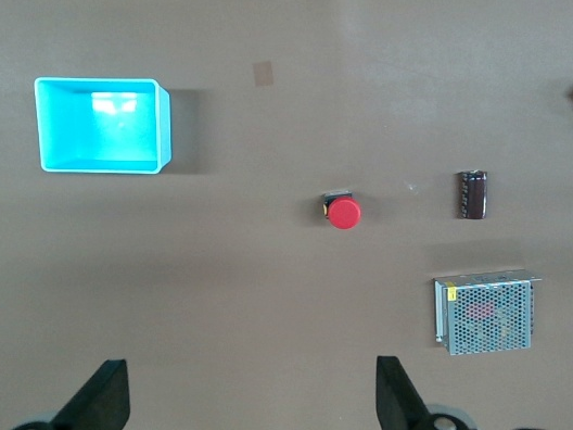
[request] At what distance from the camera does the spot at (129,70) appear? Give it in meters. Reply in plain English.
[reply] The spot at (129,70) sits about 0.537 meters away.
[request] How far from the camera would you say the spot at (260,327) is? Give it in meters. Reply in plain English.
[reply] Looks like 0.606 meters.
[request] Estimate, in the real 3D scene, the distance from the spot at (521,321) to the spot at (175,91). Give it in meters. Reply in plain English.
[reply] Approximately 0.552 meters.
[request] Report the depth value at the spot at (147,172). Give it in meters. Reply in plain English.
[reply] It's about 0.497 meters away.
